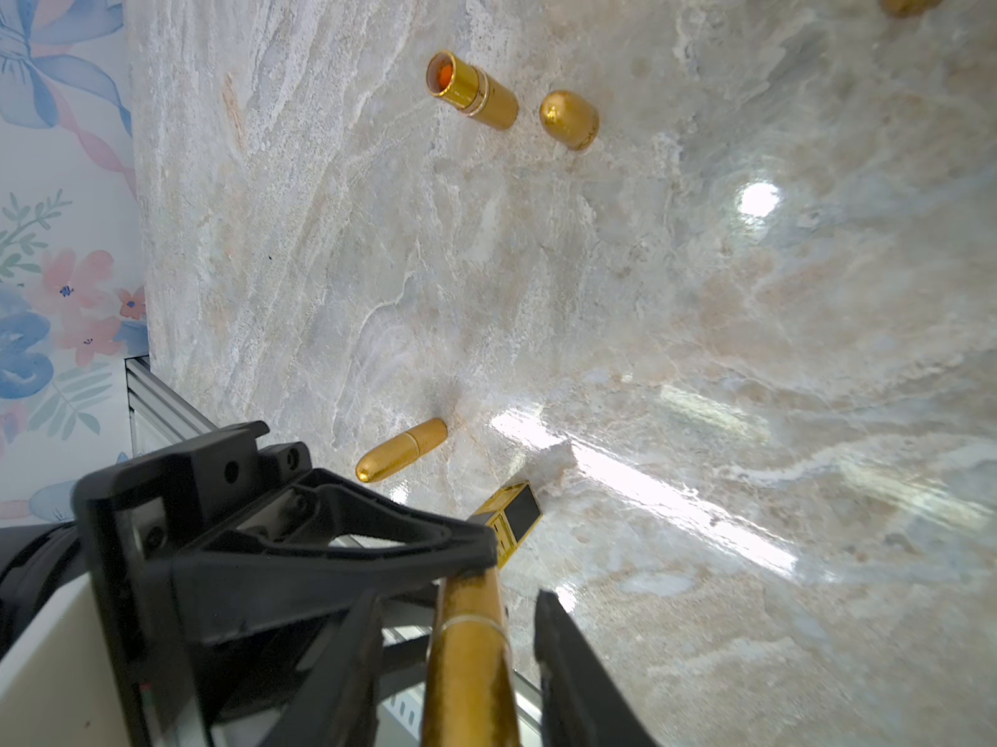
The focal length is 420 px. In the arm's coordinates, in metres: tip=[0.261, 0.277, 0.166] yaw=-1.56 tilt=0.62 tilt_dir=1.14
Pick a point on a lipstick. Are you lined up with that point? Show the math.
Lipstick: at (467, 667)
Going straight down, the gripper lands at: (627, 422)
Offset right in the picture ≈ 0.007 m, after correcting for the viewing angle (in raw pixels, the point is left of the landing spot)
Offset up in the picture ≈ 0.000 m
Picture right, in the arm's axes = (cos(yaw), sin(yaw)) = (cos(-1.56), sin(-1.56)) = (0.011, -1.000)
Picture up, in the arm's axes = (-sin(yaw), cos(yaw)) = (1.000, 0.011)
Move = offset right × picture right + offset up × picture up = 0.007 × (0.011, -1.000) + 0.000 × (1.000, 0.011) = (0.000, -0.007) m
Target = tip + move = (0.261, 0.277) + (0.000, -0.007) = (0.261, 0.270) m
Distance to move = √(0.000² + (-0.007)²) = 0.007 m
Lined up (within 0.02 m)? 0.007 < 0.02, so yes
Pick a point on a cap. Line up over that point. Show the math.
Cap: at (569, 120)
Going straight down, the gripper lands at: (627, 422)
Offset right in the picture ≈ -0.028 m
Offset up in the picture ≈ 0.133 m
Picture right, in the arm's axes = (cos(yaw), sin(yaw)) = (cos(-1.56), sin(-1.56)) = (0.011, -1.000)
Picture up, in the arm's axes = (-sin(yaw), cos(yaw)) = (1.000, 0.011)
Move = offset right × picture right + offset up × picture up = -0.028 × (0.011, -1.000) + 0.133 × (1.000, 0.011) = (0.133, 0.029) m
Target = tip + move = (0.261, 0.277) + (0.133, 0.029) = (0.394, 0.306) m
Distance to move = √(0.133² + 0.029²) = 0.136 m
Lined up before moving (within 0.02 m)? 0.136 ≥ 0.02, so no
